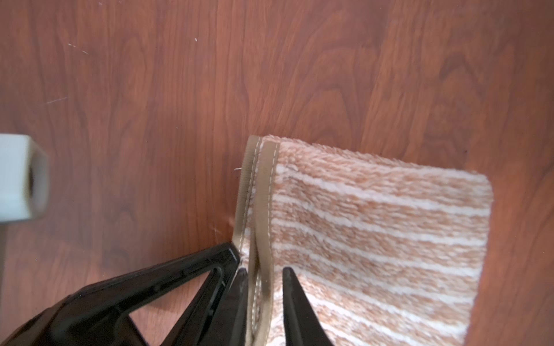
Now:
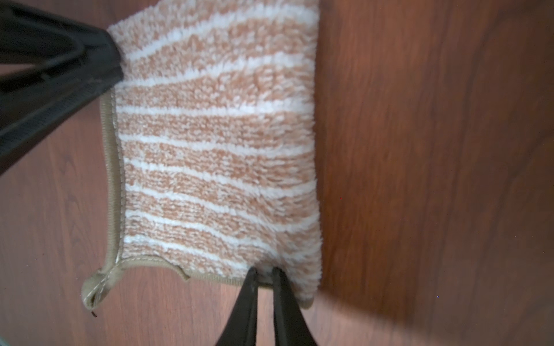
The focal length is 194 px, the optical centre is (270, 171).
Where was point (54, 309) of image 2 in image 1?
out of view
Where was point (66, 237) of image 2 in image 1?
hidden
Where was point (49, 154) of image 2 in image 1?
[81, 195]
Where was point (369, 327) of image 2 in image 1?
out of view
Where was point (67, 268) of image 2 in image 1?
hidden
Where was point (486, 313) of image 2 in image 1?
out of view
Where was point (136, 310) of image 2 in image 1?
out of view
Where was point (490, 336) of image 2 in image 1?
out of view
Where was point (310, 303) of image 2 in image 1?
out of view
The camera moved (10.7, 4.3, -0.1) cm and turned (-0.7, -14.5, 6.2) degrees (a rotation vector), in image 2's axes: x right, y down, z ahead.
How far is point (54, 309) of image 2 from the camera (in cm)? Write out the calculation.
Match in image 1: out of view, so can't triangulate
Depth: about 22.3 cm
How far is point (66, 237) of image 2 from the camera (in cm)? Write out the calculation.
Match in image 1: hidden, so can't triangulate
Depth: about 19.1 cm
